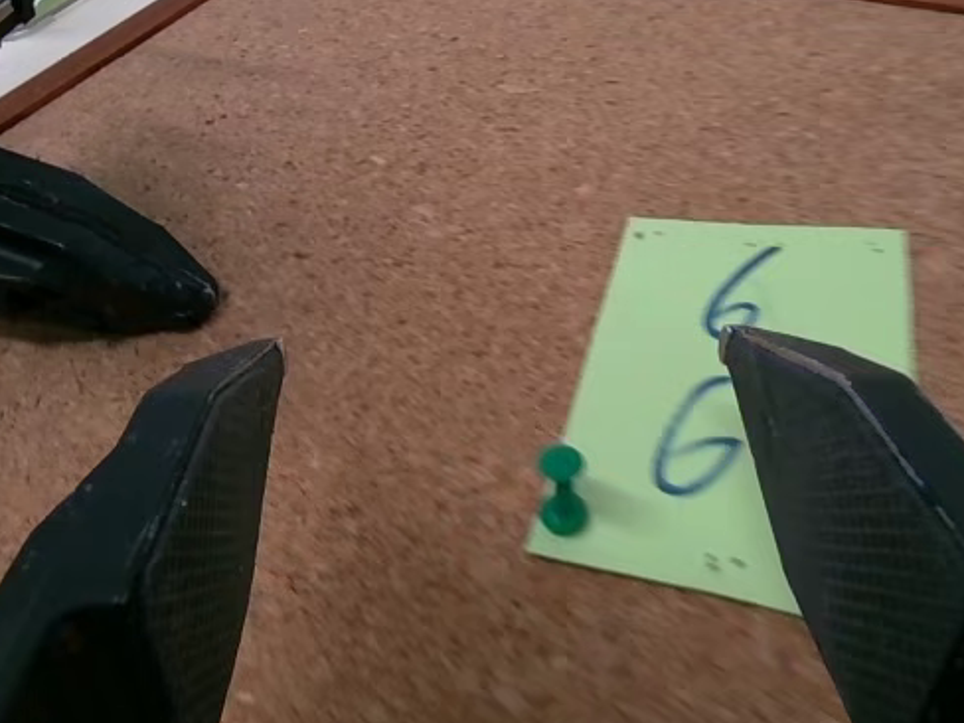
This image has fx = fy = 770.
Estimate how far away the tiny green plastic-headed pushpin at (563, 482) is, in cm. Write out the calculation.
Physical size ~ 1.3 cm
Endpoints: (563, 445), (563, 534)
Apparent size = 534 - 445 = 89 px
Depth = focal length * physical size / apparent size = 770 * 1.3 / 89 = 11.2 cm
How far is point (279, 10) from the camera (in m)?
0.264
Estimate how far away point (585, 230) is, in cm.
16.2
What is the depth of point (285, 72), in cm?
23.4
